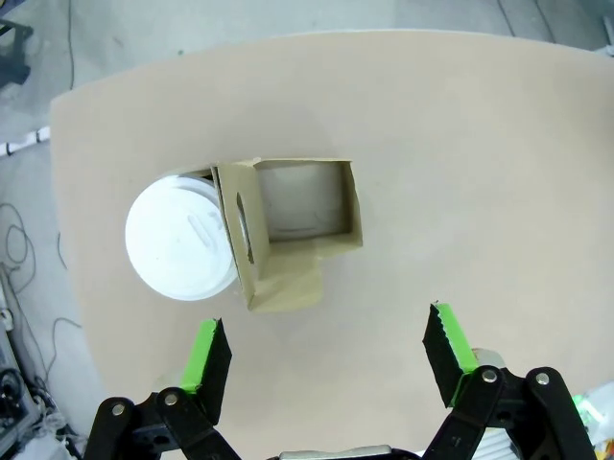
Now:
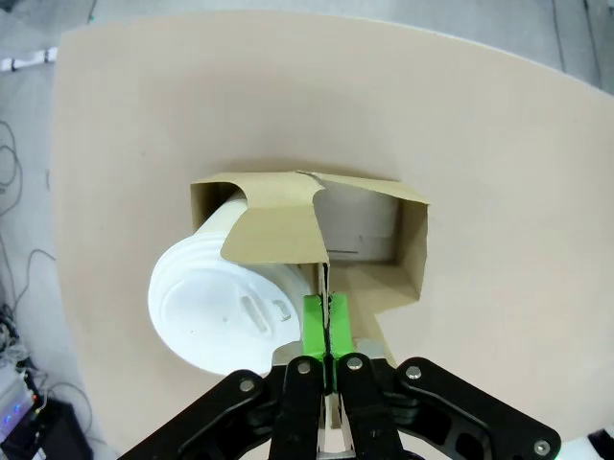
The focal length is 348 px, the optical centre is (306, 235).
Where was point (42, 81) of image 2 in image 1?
[38, 160]
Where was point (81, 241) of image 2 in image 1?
[90, 265]
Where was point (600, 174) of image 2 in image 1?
[531, 109]
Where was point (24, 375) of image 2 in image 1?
[65, 442]
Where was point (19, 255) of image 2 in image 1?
[43, 326]
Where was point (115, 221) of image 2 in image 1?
[116, 242]
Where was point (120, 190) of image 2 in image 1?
[116, 215]
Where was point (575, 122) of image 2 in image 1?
[490, 69]
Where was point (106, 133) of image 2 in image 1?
[99, 171]
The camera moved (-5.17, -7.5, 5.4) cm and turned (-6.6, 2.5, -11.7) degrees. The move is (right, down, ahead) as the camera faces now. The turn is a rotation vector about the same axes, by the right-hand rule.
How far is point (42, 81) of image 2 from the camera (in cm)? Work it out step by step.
Same point in image 1: (38, 160)
Lens distortion: too large to triangulate
Depth ≈ 113.3 cm
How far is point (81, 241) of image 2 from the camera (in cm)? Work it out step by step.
Same point in image 1: (90, 265)
Lens distortion: too large to triangulate
Depth ≈ 34.7 cm
